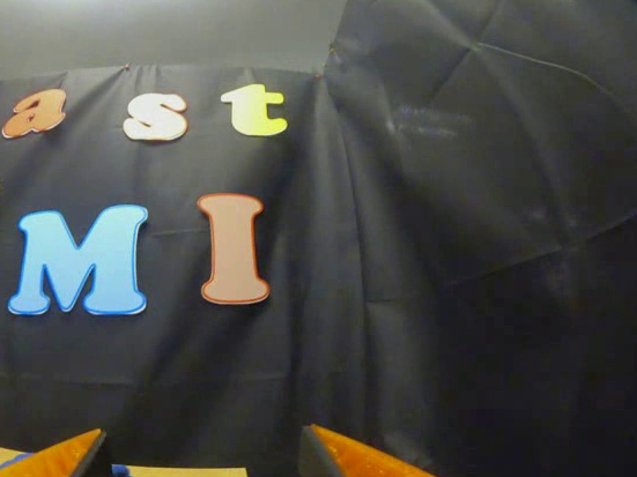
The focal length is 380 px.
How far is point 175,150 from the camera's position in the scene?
96.7cm

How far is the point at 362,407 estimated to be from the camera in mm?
788

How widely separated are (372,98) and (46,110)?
0.98 meters

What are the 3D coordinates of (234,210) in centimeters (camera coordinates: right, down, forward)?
(-20.8, -8.2, 93.5)

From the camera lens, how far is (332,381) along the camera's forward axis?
811 mm

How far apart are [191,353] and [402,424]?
494 mm

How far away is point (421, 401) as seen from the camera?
697 millimetres

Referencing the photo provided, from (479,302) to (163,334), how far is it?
647mm

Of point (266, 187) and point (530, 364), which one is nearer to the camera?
point (530, 364)

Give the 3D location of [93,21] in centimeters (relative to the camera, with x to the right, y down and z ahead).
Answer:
(-118.9, -161.1, 164.4)

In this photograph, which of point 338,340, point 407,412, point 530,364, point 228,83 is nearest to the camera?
point 530,364

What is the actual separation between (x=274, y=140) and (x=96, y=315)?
29.18 inches

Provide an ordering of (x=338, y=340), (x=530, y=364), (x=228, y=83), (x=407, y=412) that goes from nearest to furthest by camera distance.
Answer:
(x=530, y=364) < (x=407, y=412) < (x=338, y=340) < (x=228, y=83)

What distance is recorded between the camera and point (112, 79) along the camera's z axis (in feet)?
3.41

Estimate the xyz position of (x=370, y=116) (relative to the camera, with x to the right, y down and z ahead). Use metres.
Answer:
(0.157, -0.375, 0.972)

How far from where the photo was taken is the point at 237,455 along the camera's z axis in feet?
2.24

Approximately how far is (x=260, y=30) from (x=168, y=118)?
140.5cm

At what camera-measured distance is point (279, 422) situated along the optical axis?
0.75 metres

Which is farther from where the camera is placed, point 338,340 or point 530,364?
point 338,340

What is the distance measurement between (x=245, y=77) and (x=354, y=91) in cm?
39.8

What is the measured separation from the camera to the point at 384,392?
29.73 inches

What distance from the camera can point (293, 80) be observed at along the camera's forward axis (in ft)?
4.05

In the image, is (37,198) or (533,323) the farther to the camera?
(37,198)
